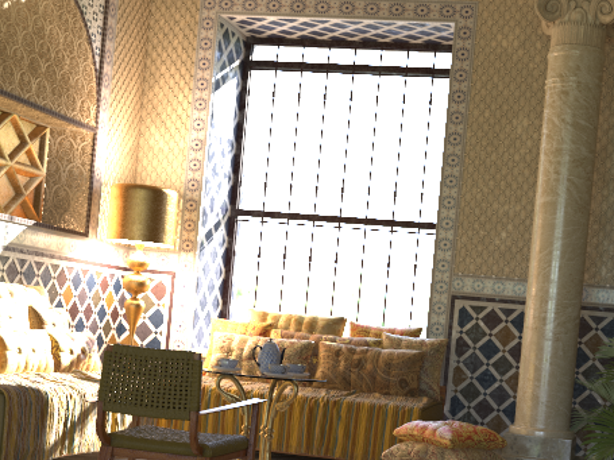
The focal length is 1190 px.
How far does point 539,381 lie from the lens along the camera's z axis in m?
11.9

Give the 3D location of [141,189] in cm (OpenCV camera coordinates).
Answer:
(-178, -42, 1321)

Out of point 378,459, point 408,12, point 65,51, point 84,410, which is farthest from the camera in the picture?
point 408,12

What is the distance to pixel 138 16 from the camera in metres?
14.4

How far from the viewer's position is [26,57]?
1205cm

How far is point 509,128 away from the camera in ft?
43.5

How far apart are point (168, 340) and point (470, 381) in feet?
11.9

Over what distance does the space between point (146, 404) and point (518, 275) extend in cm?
671

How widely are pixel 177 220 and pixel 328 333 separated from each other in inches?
92.6

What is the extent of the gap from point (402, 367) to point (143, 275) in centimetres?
310

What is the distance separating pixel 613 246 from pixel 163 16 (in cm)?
592

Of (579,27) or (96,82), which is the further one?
(96,82)

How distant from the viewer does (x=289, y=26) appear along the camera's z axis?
1456 centimetres

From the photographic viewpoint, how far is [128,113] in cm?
1424

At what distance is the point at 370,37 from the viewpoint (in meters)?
14.6

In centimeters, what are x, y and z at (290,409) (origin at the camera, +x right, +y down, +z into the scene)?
(-17, 185, 1224)

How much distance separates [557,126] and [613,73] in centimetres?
128

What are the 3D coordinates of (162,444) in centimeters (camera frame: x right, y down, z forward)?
(-89, 132, 733)

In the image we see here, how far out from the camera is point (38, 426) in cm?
990

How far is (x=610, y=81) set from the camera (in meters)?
13.0

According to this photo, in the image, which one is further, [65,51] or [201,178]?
[201,178]

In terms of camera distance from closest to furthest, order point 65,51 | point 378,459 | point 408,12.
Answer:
point 378,459 < point 65,51 < point 408,12

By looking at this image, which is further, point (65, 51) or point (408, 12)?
point (408, 12)
